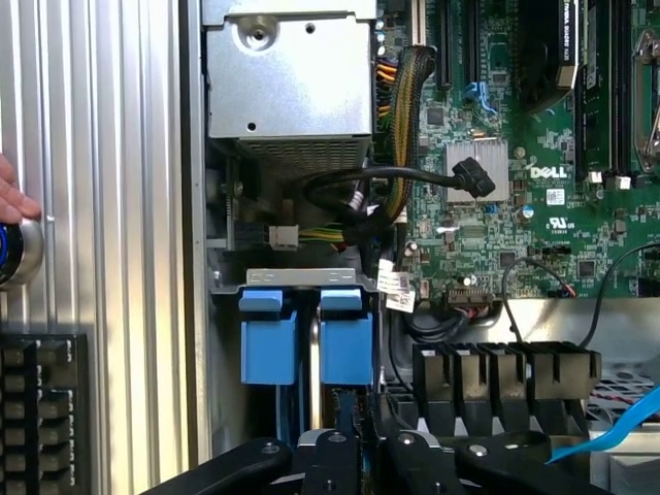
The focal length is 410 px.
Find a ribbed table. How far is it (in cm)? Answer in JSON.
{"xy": [102, 155], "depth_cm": 32.9}
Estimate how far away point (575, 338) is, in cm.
31.4
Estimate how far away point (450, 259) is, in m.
0.301
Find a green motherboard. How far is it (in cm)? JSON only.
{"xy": [515, 155], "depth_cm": 29.9}
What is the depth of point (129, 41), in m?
0.328
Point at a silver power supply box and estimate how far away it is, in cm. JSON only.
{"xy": [288, 71], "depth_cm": 15.4}
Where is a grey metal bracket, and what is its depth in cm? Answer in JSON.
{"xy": [306, 277], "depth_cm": 16.5}
